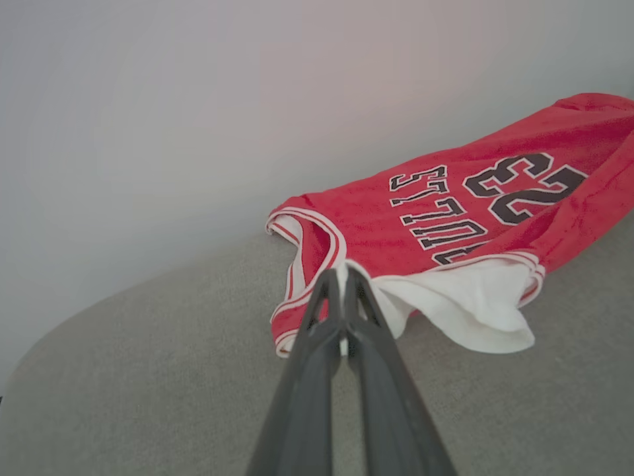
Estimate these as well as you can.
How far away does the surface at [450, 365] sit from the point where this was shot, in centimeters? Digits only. 23.4
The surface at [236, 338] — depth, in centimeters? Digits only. 29.4
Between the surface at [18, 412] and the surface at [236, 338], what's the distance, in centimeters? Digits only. 21.5
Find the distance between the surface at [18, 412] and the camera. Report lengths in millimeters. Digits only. 305
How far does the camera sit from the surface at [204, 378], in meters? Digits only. 0.277
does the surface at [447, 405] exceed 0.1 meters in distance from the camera yes
